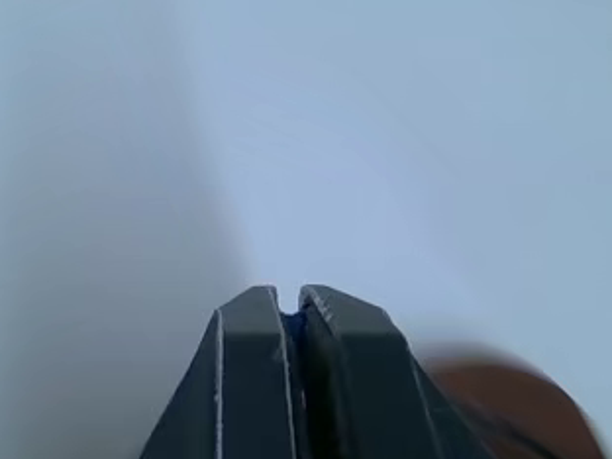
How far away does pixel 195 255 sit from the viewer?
176 mm

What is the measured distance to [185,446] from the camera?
2.55 inches

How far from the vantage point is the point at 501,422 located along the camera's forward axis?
0.12 metres

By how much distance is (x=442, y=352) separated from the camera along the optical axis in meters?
0.15

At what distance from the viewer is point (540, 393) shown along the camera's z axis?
0.438ft

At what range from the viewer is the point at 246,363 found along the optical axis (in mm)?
71

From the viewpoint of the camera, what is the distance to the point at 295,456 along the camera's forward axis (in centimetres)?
6.3
